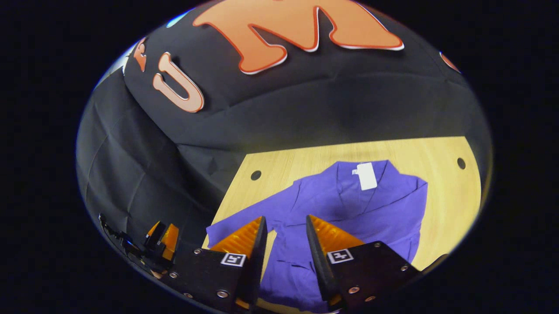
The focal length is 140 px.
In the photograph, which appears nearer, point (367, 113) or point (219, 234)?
point (367, 113)

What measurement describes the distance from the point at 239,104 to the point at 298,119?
0.621 feet

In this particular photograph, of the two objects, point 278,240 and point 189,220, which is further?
point 189,220

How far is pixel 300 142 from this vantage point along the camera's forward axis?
21.43 inches

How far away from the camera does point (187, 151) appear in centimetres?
79.1

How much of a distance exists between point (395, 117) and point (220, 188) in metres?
1.150

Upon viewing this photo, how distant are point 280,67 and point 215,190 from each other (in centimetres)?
106.3

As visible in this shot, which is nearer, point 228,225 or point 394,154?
point 394,154

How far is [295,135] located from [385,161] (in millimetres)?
332

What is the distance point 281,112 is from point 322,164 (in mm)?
256

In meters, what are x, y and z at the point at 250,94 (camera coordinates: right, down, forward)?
(-0.085, -0.204, 0.339)

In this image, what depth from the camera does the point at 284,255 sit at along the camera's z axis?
312mm

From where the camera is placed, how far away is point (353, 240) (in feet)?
0.265

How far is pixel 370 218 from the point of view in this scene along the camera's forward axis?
28.8cm

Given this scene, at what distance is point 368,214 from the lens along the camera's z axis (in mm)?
298

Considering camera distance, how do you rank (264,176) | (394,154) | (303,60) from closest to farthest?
(303,60) → (394,154) → (264,176)

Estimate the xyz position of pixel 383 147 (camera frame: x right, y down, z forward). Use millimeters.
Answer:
(375, -54, 412)

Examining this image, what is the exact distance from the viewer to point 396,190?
292 mm

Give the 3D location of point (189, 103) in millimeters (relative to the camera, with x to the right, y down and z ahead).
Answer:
(-337, -240, 398)

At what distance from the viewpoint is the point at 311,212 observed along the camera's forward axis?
0.380m

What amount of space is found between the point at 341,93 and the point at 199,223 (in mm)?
1422

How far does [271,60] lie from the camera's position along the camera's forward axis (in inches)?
8.81

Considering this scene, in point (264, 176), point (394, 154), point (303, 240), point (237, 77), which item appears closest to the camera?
point (237, 77)
